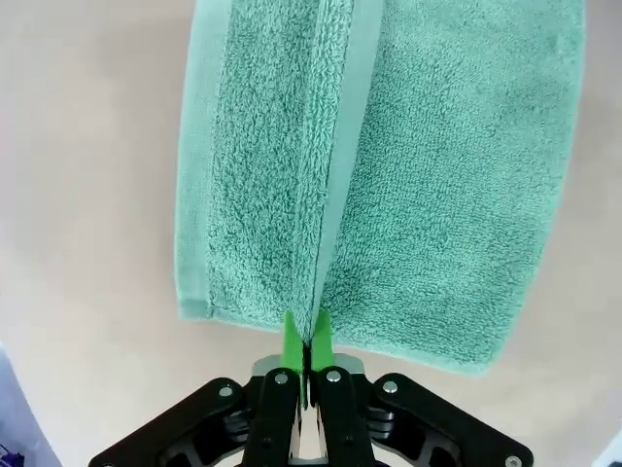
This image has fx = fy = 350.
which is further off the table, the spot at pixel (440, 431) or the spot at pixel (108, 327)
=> The spot at pixel (440, 431).
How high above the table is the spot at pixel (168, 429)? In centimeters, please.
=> 9.7 cm.
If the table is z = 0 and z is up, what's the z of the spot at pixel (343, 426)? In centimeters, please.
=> 9.2 cm.
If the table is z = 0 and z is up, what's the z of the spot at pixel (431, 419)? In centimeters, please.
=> 9.0 cm.
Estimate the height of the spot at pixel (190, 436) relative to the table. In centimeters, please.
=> 9.6 cm.
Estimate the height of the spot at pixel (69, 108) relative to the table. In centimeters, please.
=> 0.0 cm.
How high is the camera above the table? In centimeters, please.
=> 15.2 cm.
